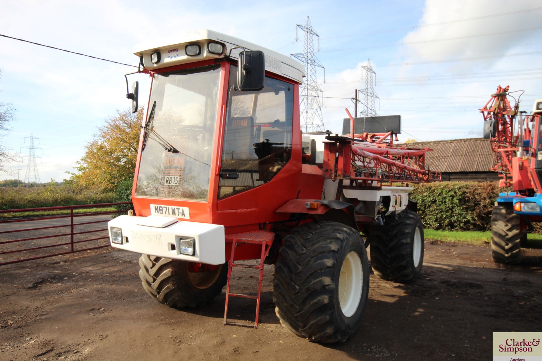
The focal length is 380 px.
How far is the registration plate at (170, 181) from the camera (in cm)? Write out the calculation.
Endpoints: (162, 182), (178, 183)
Real size ≈ 17.5 cm
Apparent size = √((178 − 162)² + (183 − 182)²) = 16 px
Distance = focal length × real size / apparent size = 380 × 17.5 / 16 = 415.6 cm
